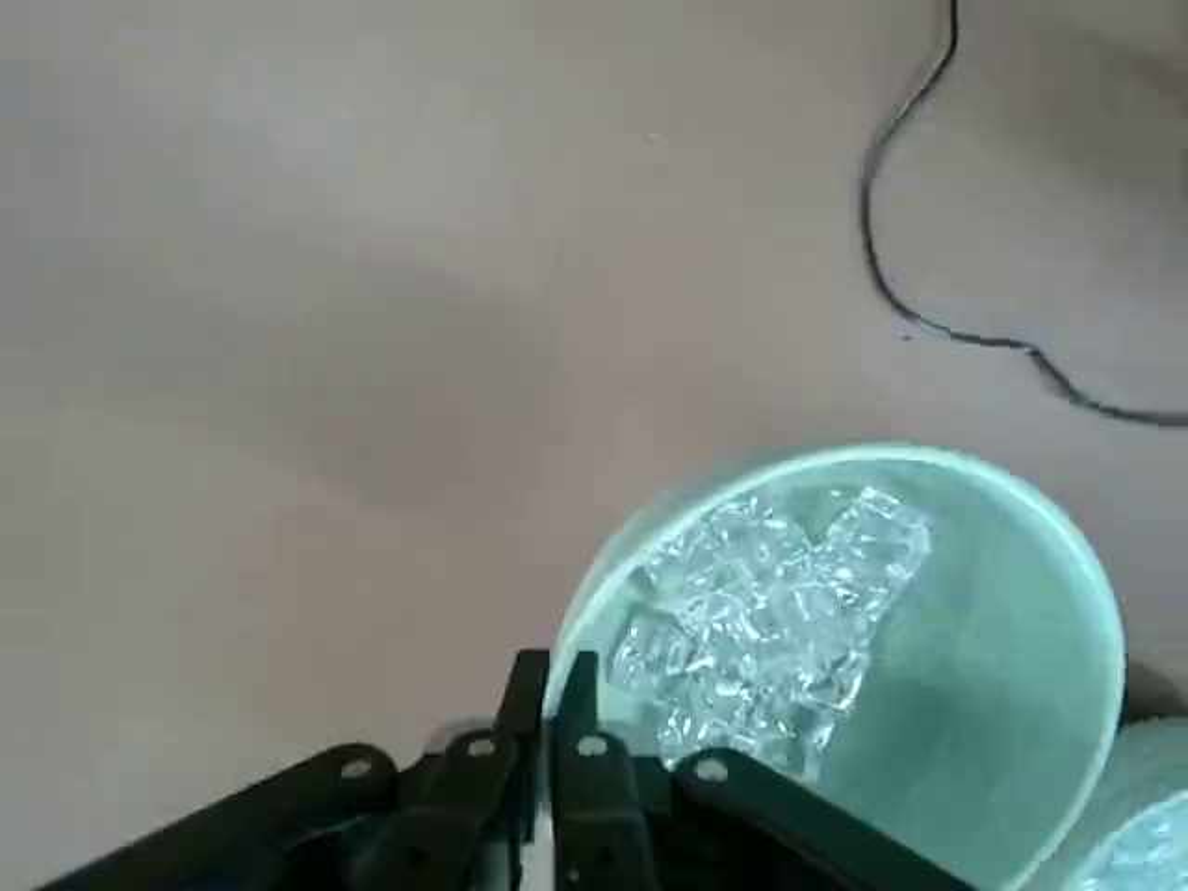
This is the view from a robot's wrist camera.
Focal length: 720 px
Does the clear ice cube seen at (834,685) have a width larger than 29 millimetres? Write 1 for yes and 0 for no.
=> 0
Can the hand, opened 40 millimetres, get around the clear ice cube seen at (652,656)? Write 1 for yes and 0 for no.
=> 1
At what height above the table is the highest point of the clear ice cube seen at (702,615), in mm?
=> Its top is 219 millimetres up.
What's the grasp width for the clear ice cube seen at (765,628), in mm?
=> Probably around 11 millimetres.
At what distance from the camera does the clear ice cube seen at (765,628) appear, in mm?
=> It's about 173 millimetres away.
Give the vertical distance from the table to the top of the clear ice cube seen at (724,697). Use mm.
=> It reaches 217 millimetres.
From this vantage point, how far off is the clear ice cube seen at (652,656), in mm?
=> 175 millimetres from the camera.
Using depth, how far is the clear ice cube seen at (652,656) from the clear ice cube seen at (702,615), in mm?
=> Close to 16 millimetres.
